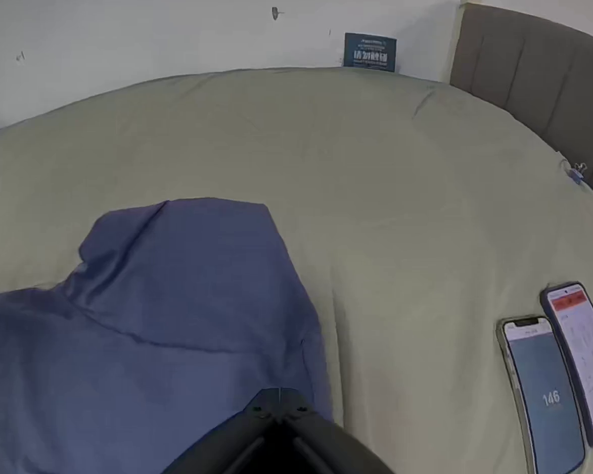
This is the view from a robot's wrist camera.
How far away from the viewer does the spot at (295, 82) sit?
626 millimeters
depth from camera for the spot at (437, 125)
452 millimeters
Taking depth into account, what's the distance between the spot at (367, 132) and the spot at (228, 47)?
672 millimeters
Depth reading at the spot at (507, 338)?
184 millimeters
